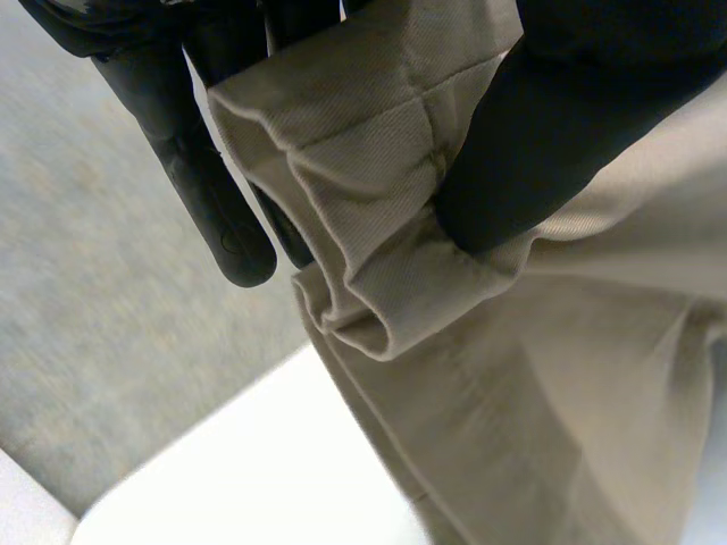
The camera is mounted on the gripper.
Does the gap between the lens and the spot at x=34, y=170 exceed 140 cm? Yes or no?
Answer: No
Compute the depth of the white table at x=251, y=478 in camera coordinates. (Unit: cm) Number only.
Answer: 51.3
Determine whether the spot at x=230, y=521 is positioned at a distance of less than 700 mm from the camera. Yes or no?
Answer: Yes
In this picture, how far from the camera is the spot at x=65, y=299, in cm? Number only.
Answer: 64.3
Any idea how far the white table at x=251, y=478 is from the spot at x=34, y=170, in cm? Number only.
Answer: 50.9
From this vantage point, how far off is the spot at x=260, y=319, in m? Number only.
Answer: 0.744
